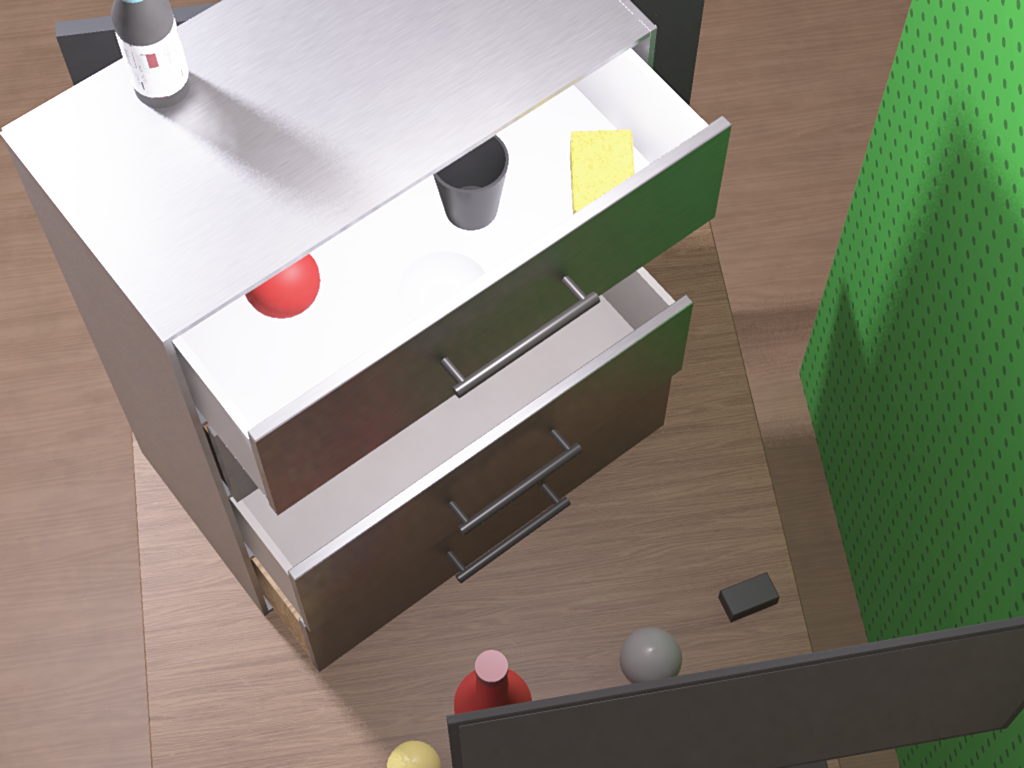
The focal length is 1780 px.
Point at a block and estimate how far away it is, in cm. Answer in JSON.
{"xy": [748, 597], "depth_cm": 194.3}
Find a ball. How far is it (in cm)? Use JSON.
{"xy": [650, 655], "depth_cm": 187.0}
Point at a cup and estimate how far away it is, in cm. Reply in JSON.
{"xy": [474, 176], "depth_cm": 163.2}
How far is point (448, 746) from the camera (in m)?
1.893
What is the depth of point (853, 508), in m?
2.556
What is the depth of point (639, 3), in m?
2.082
